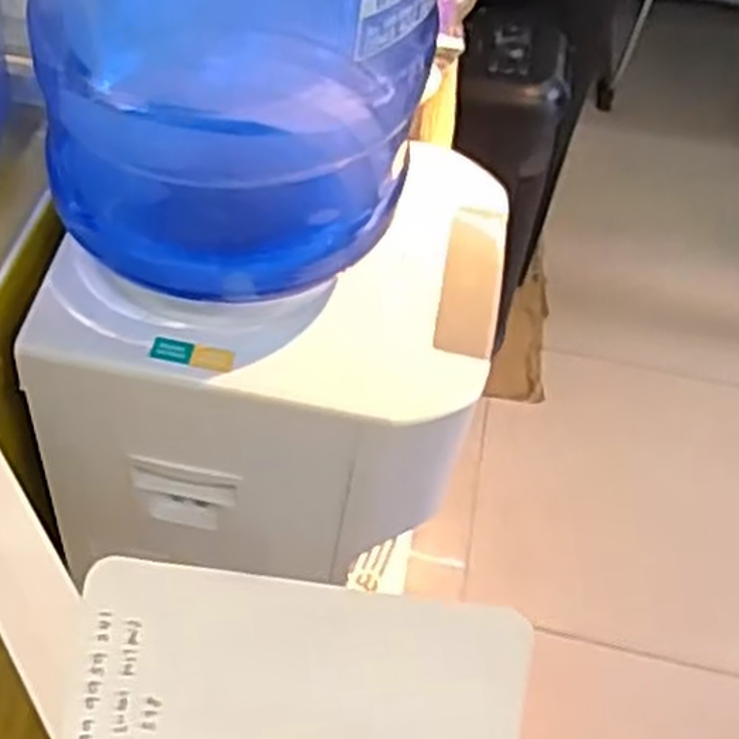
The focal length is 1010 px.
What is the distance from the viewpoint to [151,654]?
13.35 inches

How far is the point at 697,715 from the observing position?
5.360 ft

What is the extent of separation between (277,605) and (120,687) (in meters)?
0.062

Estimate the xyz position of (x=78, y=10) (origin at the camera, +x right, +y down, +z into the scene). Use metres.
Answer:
(-0.168, -0.206, 0.567)

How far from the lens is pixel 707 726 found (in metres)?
1.629

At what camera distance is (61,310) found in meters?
0.733

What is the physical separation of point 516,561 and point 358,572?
755 millimetres

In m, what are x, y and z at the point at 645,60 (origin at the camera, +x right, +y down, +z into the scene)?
(0.605, -0.695, 2.442)

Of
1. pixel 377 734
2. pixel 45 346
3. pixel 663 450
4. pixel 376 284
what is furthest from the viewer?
pixel 663 450

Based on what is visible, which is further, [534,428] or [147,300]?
[534,428]

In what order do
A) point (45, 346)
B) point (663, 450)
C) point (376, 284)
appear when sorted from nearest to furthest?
point (45, 346), point (376, 284), point (663, 450)

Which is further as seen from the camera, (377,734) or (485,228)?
(485,228)

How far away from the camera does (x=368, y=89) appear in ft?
2.072

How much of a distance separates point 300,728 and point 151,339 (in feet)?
1.374

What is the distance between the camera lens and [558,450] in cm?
189.1

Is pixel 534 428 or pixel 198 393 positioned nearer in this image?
pixel 198 393

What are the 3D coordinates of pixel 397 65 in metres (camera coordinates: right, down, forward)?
(0.014, -0.185, 0.634)

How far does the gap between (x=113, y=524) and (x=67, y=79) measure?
0.411 m

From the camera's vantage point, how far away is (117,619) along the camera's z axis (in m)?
0.335

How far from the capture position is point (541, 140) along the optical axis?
1567 millimetres

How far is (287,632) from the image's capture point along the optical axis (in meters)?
0.356

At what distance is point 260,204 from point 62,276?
0.559 ft

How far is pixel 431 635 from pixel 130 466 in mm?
478
